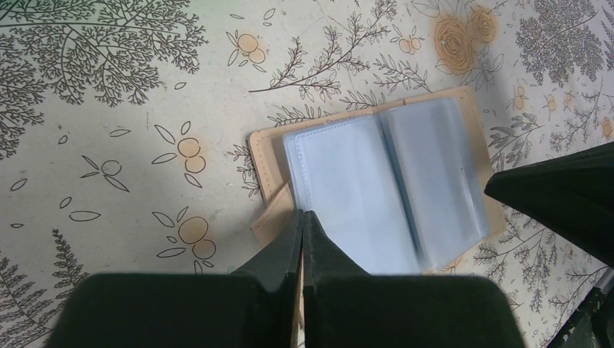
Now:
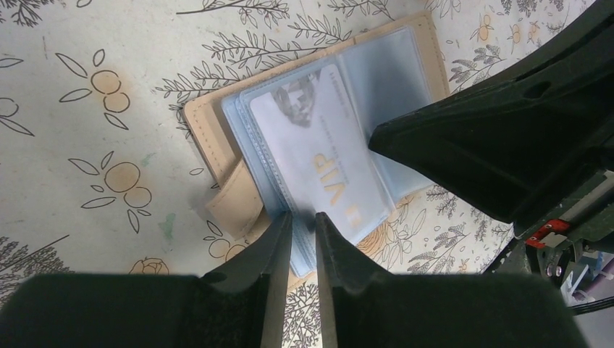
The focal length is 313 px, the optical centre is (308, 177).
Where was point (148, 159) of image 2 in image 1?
[215, 215]
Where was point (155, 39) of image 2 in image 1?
[230, 112]
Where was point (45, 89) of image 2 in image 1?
[143, 153]
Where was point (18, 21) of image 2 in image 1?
[132, 101]
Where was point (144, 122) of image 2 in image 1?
[215, 182]
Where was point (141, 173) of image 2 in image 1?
[209, 227]
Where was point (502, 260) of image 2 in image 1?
[565, 337]
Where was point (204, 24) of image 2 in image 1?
[270, 99]
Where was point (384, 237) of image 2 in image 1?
hidden
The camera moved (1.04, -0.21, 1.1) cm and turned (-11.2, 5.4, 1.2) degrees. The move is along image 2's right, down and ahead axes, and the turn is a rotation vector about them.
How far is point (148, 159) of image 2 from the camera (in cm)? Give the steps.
Same point in image 1: (215, 215)
Lens distortion: small
With the camera's turn undone = (215, 215) rotated by (11.2, -5.4, -1.2) degrees = (183, 156)
Disparity in x = 183 − 148 = 35 px
Pixels from centre = 183 − 308 = -125 px
Depth = (focal length × move right − pixels from centre × move ahead) ÷ disparity = (313 × 1.04 − (-125) × 1.1) ÷ 35 = (325.52 − (-137.5)) ÷ 35 = 463.02 ÷ 35 = 13.2 cm
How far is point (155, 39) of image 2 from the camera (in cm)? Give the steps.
Same point in image 1: (230, 112)
Lens distortion: small
With the camera's turn undone = (230, 112) rotated by (11.2, -5.4, -1.2) degrees = (189, 44)
Disparity in x = 189 − 155 = 34 px
Pixels from centre = 189 − 308 = -119 px
Depth = (focal length × move right − pixels from centre × move ahead) ÷ disparity = (313 × 1.04 − (-119) × 1.1) ÷ 34 = (325.52 − (-130.9)) ÷ 34 = 456.42 ÷ 34 = 13.4 cm
